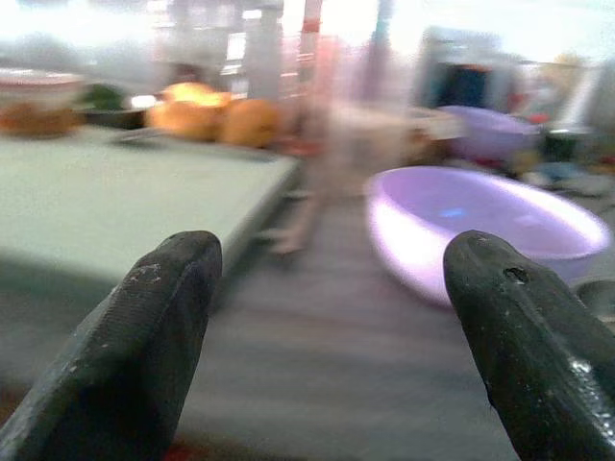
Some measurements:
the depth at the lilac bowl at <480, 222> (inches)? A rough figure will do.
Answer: 12
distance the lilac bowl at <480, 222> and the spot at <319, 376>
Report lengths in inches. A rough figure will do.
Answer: 7
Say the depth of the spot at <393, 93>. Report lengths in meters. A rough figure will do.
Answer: 0.38
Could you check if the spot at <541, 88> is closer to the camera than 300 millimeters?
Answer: nope
